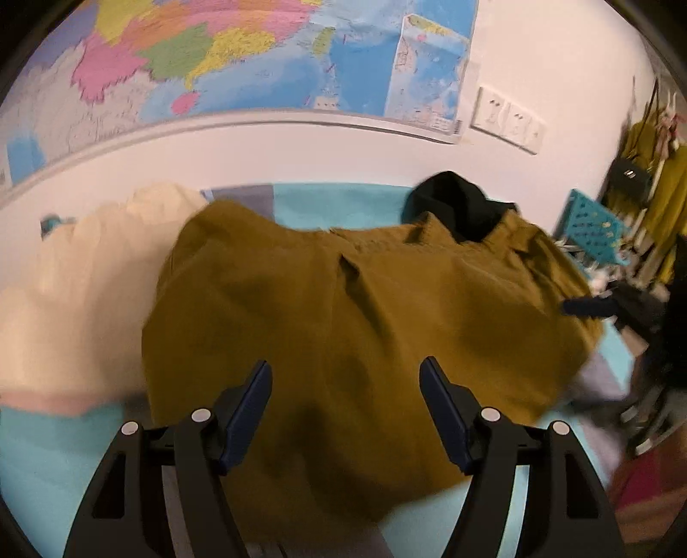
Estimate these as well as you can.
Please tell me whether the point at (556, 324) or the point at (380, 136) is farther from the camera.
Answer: The point at (380, 136).
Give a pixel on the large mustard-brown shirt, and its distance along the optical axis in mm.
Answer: (366, 308), 183 mm
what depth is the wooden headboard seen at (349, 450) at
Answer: I can't tell, because I don't see any wooden headboard.
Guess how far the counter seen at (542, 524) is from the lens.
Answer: I can't find the counter in this picture.
